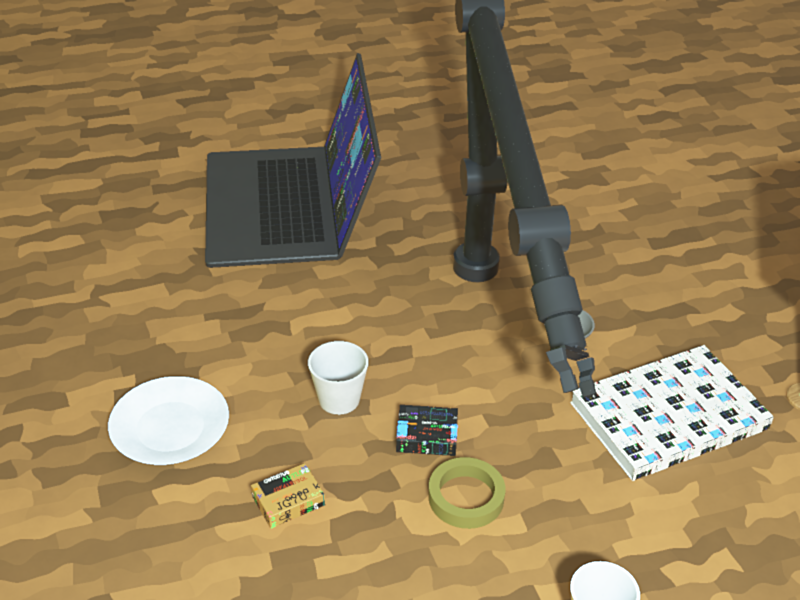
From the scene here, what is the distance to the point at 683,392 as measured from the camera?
1627mm

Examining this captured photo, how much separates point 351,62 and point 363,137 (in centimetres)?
61.3

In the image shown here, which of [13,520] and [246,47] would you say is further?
[246,47]

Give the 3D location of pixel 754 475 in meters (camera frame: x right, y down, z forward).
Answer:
(0.504, 0.250, 1.542)

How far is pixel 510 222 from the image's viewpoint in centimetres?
138.5

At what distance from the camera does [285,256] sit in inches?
73.79

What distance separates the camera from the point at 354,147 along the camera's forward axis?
6.242ft

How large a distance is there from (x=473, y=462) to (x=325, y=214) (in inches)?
25.04

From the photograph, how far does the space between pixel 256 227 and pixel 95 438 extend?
1.723ft

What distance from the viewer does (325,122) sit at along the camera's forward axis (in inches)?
87.56

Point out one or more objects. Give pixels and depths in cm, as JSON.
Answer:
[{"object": "plate", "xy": [168, 420], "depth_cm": 159.3}, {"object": "box", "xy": [427, 430], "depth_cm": 155.8}]

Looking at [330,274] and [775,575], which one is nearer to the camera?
[775,575]

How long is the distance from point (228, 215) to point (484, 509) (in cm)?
78.7

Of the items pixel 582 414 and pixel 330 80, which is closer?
pixel 582 414

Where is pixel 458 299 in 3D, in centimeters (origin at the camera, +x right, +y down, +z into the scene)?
(9.8, -0.1, 181.6)

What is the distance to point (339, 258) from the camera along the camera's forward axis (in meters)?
1.89

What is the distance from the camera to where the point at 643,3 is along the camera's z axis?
2.66m

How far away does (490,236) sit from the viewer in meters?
1.81
